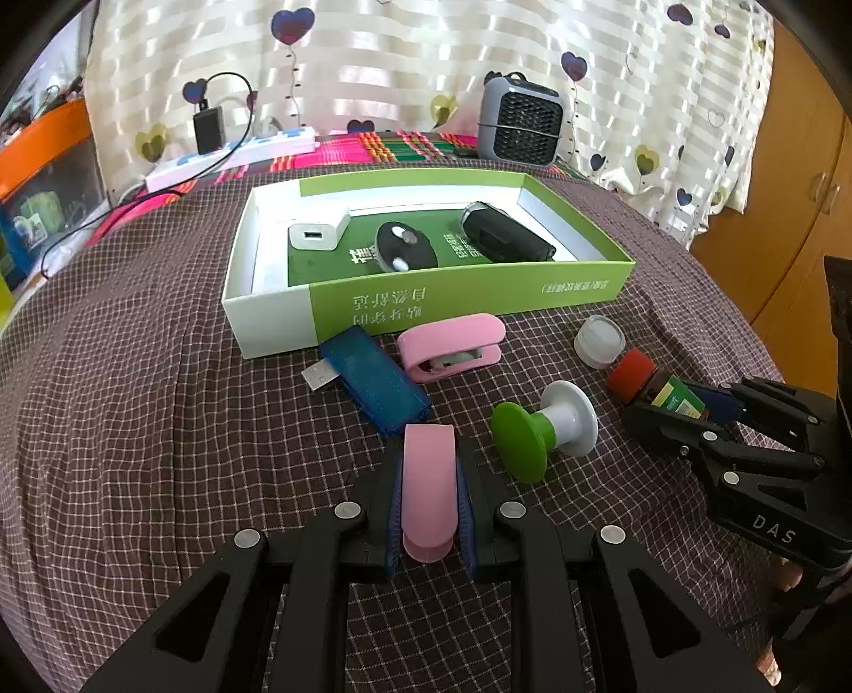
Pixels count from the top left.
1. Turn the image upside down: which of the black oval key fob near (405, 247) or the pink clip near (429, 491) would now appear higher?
the pink clip
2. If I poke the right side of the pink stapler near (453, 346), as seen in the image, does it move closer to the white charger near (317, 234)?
yes
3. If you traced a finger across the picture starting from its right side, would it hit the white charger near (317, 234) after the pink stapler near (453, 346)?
yes
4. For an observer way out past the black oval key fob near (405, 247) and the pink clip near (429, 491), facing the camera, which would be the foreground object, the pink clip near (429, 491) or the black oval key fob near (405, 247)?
the black oval key fob
